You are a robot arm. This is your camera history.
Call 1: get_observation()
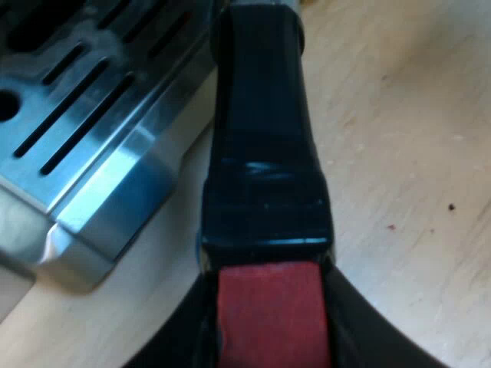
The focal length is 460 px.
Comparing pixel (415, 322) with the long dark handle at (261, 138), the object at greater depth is pixel (415, 322).
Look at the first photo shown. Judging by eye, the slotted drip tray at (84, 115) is 9 inches from the camera.
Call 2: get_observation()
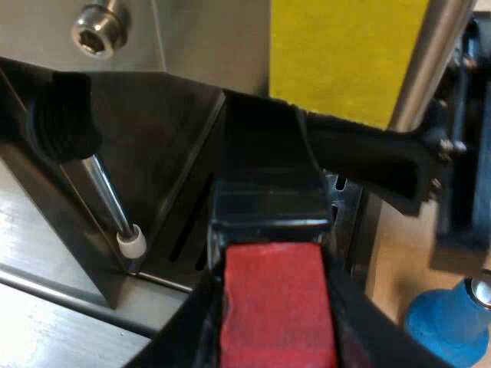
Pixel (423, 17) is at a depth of 3 inches.
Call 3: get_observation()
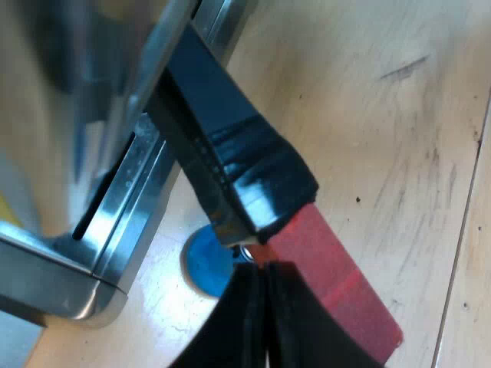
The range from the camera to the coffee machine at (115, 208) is 9 inches.
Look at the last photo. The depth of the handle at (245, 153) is 5 inches.
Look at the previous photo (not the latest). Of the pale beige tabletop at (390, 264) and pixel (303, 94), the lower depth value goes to pixel (303, 94).
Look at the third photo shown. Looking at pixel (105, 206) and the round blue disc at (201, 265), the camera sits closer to pixel (105, 206).
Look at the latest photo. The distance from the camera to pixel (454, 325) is 15 inches.
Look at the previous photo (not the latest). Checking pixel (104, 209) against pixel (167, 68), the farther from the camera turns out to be pixel (104, 209).
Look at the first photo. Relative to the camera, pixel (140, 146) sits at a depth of 9 inches.
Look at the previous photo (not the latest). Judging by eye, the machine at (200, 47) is 4 inches from the camera.
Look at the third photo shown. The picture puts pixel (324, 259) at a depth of 5 inches.
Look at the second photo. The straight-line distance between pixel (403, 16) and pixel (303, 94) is 1 inch.
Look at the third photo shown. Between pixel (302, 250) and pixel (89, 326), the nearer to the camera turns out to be pixel (302, 250).
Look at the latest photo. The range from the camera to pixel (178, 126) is 5 inches.
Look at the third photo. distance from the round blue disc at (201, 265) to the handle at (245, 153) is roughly 7 inches
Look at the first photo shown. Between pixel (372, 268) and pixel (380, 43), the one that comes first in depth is pixel (372, 268).
